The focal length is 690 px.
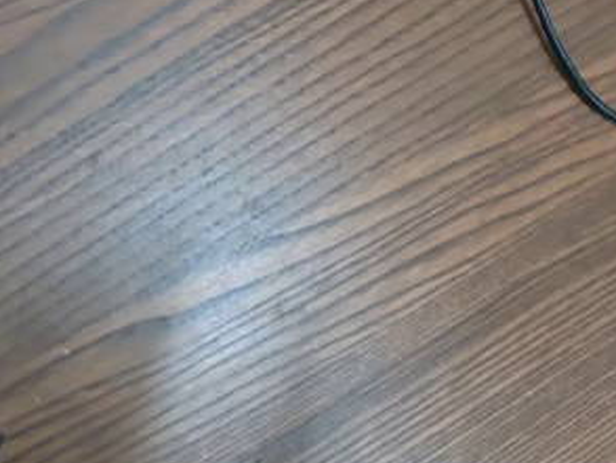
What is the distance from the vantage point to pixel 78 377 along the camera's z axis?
258mm

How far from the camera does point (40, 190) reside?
0.265 m

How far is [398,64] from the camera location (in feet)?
1.016

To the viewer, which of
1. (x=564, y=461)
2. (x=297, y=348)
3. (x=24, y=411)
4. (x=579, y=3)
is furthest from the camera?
(x=579, y=3)

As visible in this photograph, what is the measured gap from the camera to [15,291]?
258 mm

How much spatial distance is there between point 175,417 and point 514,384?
0.147 metres

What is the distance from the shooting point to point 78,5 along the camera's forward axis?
0.918 feet

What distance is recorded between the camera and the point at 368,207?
0.970ft

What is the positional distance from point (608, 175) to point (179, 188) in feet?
0.671

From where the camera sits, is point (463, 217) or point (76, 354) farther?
point (463, 217)

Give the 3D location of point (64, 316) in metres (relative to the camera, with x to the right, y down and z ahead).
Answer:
(-0.091, 0.032, 0.260)

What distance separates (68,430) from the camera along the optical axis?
254 mm

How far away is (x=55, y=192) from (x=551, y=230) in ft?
0.712

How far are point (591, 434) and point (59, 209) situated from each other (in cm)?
24.9

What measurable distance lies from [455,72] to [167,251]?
0.155 m

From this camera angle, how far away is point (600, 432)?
1.002 feet

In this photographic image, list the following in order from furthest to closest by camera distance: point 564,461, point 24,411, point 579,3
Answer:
point 579,3 > point 564,461 > point 24,411

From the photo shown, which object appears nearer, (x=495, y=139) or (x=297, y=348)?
(x=297, y=348)

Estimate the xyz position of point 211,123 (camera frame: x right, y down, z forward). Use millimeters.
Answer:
(-40, -45, 285)

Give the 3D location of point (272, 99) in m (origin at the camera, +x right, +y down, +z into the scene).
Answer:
(-0.015, -0.056, 0.293)

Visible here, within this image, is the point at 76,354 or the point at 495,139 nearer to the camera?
the point at 76,354

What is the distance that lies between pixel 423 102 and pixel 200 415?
0.166 m

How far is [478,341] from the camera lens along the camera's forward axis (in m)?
0.298
